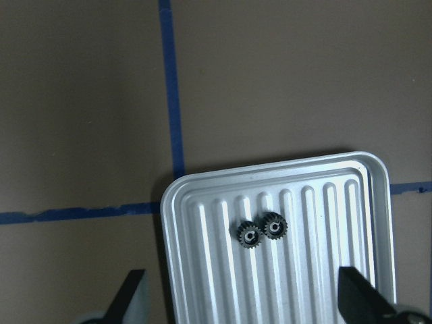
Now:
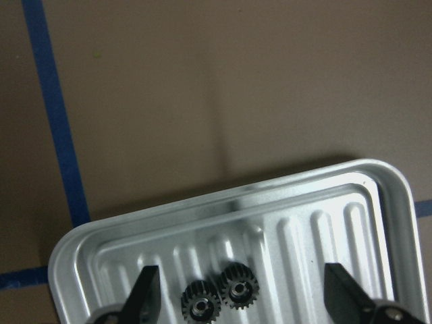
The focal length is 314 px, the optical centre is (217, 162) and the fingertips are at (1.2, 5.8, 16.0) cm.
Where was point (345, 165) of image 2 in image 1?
[348, 154]
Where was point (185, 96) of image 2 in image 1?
[252, 102]
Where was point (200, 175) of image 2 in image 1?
[256, 152]
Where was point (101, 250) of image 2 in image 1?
[190, 195]
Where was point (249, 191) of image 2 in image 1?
[286, 165]
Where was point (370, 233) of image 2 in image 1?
[360, 202]
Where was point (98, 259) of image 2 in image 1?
[188, 200]
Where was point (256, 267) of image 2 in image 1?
[286, 215]
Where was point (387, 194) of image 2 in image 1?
[373, 177]
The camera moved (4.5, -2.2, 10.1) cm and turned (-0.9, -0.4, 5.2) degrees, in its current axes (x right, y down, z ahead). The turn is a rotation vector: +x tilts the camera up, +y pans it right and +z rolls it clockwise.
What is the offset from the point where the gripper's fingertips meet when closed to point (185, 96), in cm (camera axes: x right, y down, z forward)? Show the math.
Match in image 1: (252, 102)
Lens distortion: small
Without the rotation = (252, 102) rotated by (0.9, 0.4, -5.2) degrees = (249, 94)
Shift in x = 249 - 185 = 64 px
Pixels from centre = 249 - 217 = 32 px
Depth = (focal length · move right - pixels from centre · move ahead) / shift = (314 · 4.5 - 32 · 10.1) / 64 = (1413 - 323.2) / 64 = 1089.8 / 64 = 17.0 cm
Right of the camera = (x - centre x) · depth / focal length = (185 - 217) · 17.0 / 314 = -1.7 cm
Down from the camera = (y - centre y) · depth / focal length = (96 - 162) · 17.0 / 314 = -3.6 cm
From the fingertips = (right, down, depth) - fingertips = (-1.7, -3.6, 17.0) - (1.2, 5.8, 16.0) = (-2.9, -9.4, 1.0) cm
Between the fingers? no
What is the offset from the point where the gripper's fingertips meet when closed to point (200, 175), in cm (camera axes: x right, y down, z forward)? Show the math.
Match in image 1: (256, 152)
Lens distortion: small
Without the rotation = (256, 152) rotated by (0.9, 0.4, -5.2) degrees = (257, 143)
Shift in x = 257 - 200 = 57 px
Pixels from centre = 257 - 217 = 40 px
Depth = (focal length · move right - pixels from centre · move ahead) / shift = (314 · 4.5 - 40 · 10.1) / 57 = (1413 - 404) / 57 = 1009 / 57 = 17.7 cm
Right of the camera = (x - centre x) · depth / focal length = (200 - 217) · 17.7 / 314 = -1.0 cm
Down from the camera = (y - centre y) · depth / focal length = (175 - 162) · 17.7 / 314 = 0.7 cm
From the fingertips = (right, down, depth) - fingertips = (-1.0, 0.7, 17.7) - (1.2, 5.8, 16.0) = (-2.2, -5.1, 1.7) cm
Between the fingers? no
